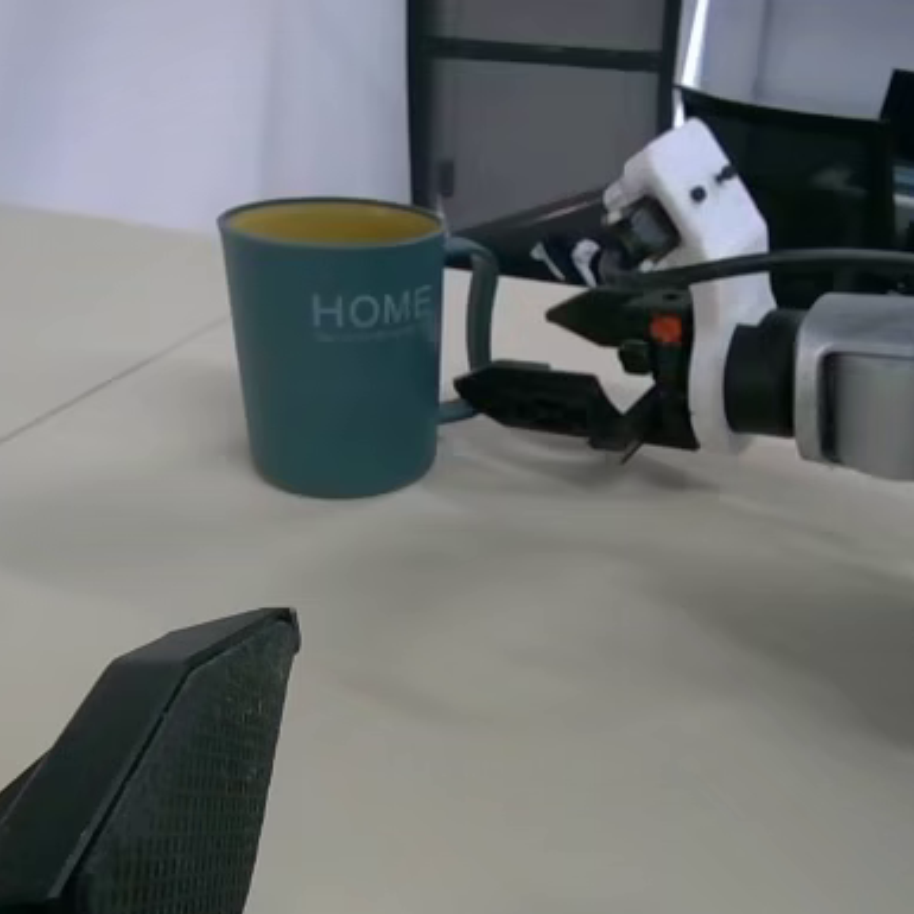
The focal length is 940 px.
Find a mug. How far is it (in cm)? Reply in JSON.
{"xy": [333, 343], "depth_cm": 32.0}
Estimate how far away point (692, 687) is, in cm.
27.6
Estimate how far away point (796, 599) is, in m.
0.32
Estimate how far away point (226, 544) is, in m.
0.33
